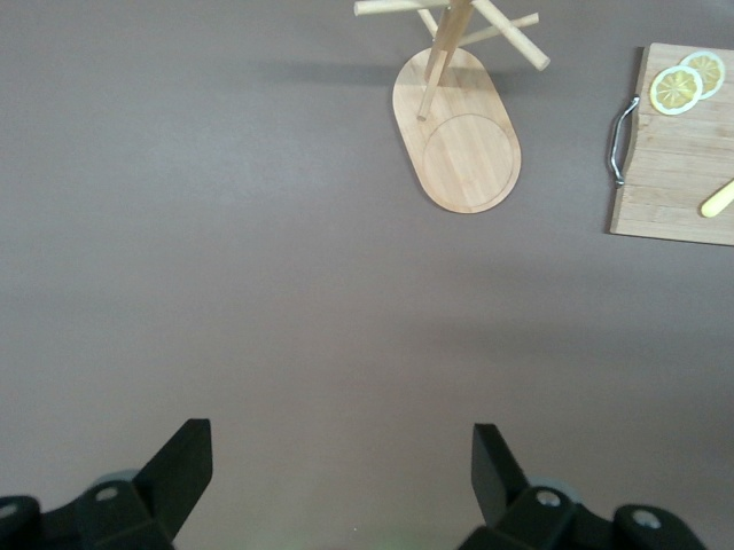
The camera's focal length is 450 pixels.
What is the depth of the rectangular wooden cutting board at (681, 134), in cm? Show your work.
Actual size ≈ 23.8 cm
Opposite edges: (671, 238), (690, 48)
Apparent size = √((690 - 671)² + (238 - 48)²) = 191 px
Depth = focal length × actual size / apparent size = 450 × 23.8 / 191 = 56.1 cm
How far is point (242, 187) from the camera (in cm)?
60.9
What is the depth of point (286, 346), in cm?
64.2
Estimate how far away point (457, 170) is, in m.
0.589
